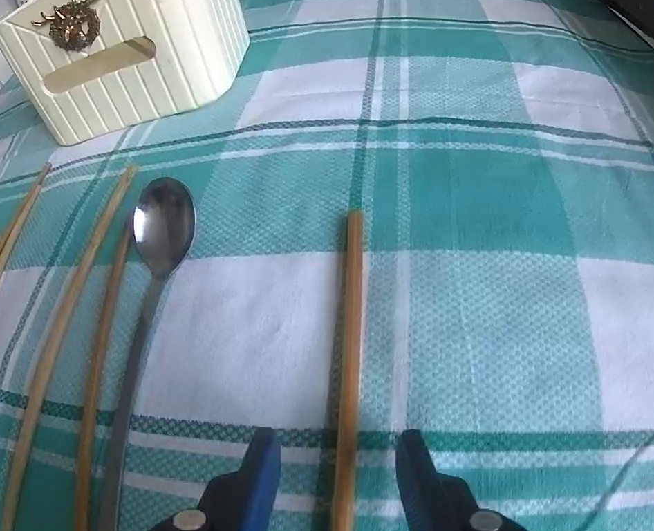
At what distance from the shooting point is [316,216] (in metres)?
0.196

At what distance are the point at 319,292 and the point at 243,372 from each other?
0.044 metres

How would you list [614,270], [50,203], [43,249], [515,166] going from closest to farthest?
[614,270] < [515,166] < [43,249] < [50,203]

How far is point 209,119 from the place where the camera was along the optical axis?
0.265 metres

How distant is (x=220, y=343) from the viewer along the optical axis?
16.3cm

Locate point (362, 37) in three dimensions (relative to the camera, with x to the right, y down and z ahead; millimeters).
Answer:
(27, -187, 311)

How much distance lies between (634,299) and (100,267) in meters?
0.254

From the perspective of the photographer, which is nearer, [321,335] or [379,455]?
[379,455]

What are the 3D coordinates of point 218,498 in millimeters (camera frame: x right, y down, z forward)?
(-24, 50, 80)

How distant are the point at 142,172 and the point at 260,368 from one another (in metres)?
0.161

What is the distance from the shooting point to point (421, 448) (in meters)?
0.101

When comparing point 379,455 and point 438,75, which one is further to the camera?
point 438,75

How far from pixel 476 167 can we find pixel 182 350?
6.39 inches

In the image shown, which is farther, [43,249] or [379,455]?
[43,249]

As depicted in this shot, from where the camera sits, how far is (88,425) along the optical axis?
0.475ft

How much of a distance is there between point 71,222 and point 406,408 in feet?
0.722

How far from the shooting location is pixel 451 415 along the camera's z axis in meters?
0.132

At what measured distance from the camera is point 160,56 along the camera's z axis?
23.9cm

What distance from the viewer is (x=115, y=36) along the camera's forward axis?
0.222 meters

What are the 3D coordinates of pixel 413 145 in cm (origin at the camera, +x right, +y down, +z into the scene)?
(4.5, -6.5, 21.8)

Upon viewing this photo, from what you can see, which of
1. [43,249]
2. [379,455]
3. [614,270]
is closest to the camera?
[379,455]

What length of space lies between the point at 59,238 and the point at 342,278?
0.178 metres

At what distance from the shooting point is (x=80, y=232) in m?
0.221
